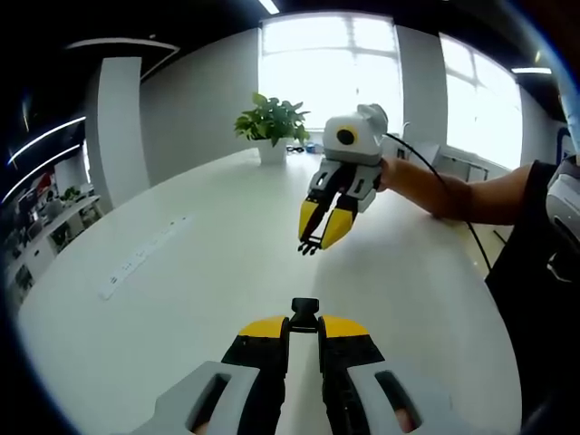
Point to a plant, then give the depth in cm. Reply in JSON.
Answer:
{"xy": [270, 122], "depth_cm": 76.5}

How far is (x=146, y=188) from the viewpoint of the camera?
201.5 cm

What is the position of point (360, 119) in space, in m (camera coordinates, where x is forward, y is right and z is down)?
(0.207, 0.076, -0.137)

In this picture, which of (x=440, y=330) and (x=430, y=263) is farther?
(x=430, y=263)

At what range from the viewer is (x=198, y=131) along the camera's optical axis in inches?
87.62

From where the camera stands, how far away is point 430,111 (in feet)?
5.475

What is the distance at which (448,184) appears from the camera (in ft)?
0.988

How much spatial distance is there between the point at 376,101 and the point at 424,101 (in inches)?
25.62

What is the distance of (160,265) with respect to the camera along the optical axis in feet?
0.836

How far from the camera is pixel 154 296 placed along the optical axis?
0.643 ft

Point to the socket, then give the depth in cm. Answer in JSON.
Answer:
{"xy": [138, 258], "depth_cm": 26.6}

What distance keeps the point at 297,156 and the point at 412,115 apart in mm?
1832

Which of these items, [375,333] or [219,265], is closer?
[375,333]

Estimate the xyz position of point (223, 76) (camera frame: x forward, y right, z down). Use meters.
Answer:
(1.824, -1.015, -2.017)

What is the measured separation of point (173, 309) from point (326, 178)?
0.849ft

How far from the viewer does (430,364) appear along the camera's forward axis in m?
0.114

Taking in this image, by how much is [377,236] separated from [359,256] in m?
0.069

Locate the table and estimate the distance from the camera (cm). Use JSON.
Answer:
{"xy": [181, 272], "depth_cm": 24.3}

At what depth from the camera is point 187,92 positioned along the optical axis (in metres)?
1.927

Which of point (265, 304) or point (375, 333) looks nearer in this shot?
point (375, 333)
